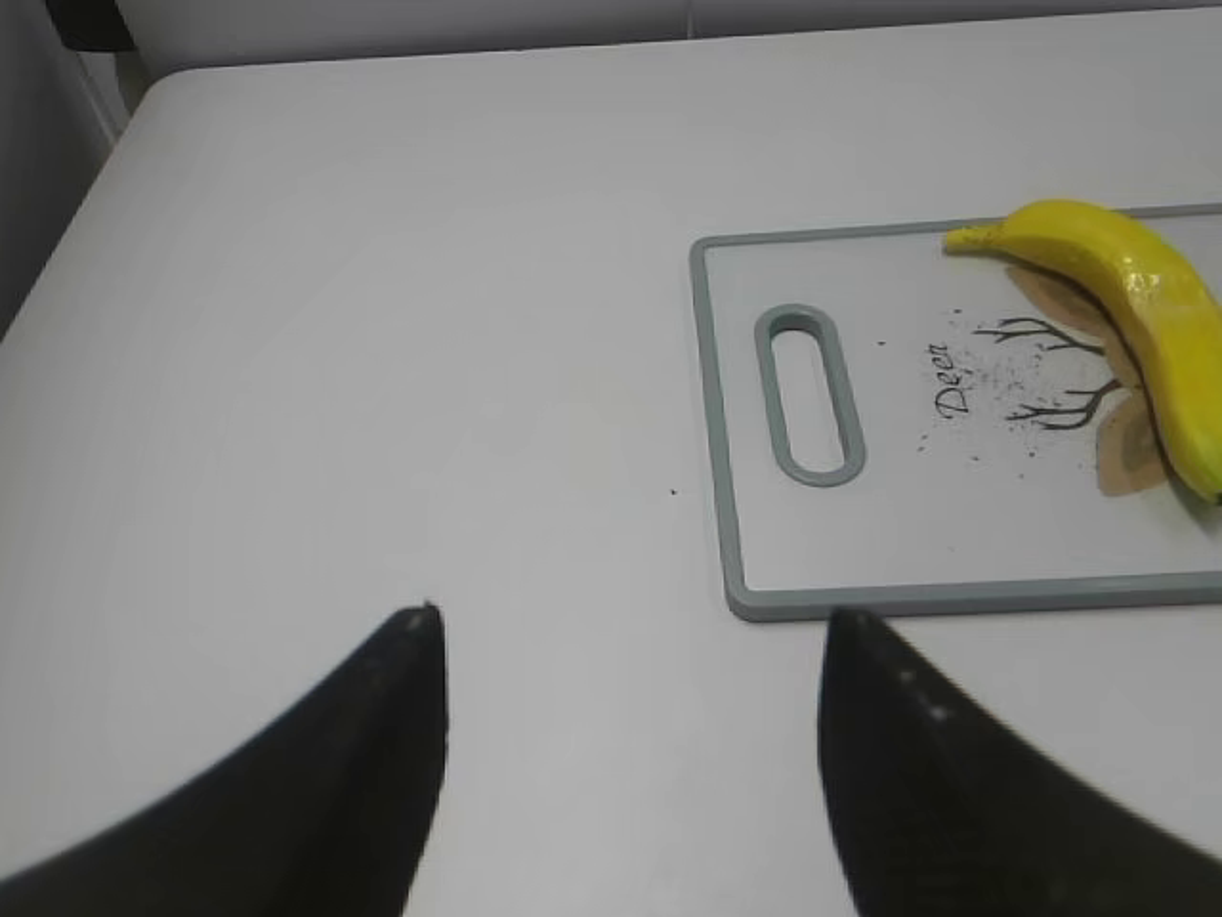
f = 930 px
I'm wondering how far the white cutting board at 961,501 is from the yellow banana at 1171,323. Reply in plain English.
That's roughly 12.5 centimeters.
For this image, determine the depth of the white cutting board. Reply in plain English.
39.6 centimeters, roughly.
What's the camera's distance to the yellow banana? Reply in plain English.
I'd estimate 41.4 centimeters.
